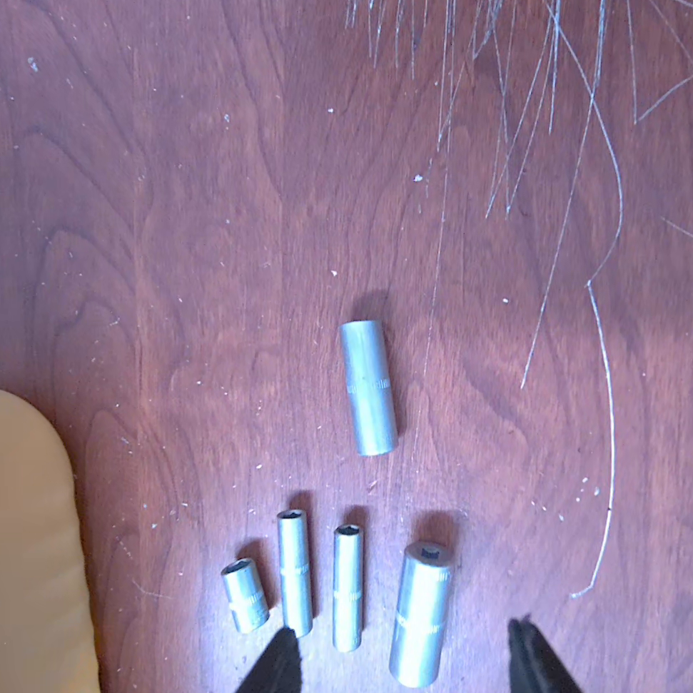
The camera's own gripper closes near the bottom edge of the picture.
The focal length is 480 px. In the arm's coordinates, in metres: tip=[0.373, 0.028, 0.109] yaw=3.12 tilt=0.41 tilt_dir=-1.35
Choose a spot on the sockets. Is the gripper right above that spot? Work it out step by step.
Sockets: at (349, 585)
Spot straight below the gripper: (443, 504)
Offset right in the picture ≈ -0.036 m
Offset up in the picture ≈ -0.030 m
Picture right, in the arm's axes = (cos(yaw), sin(yaw)) = (cos(3.12), sin(3.12)) = (-1.000, 0.022)
Picture up, in the arm's axes = (-sin(yaw), cos(yaw)) = (-0.022, -1.000)
Move = offset right × picture right + offset up × picture up = -0.036 × (-1.000, 0.022) + (-0.030) × (-0.022, -1.000) = (0.037, 0.029) m
Goal = tip + move = (0.373, 0.028) + (0.037, 0.029) = (0.410, 0.057) m
Distance to move = √(0.037² + 0.029²) = 0.047 m
Lined up (within 0.02 m)? 0.047 ≥ 0.02, so no
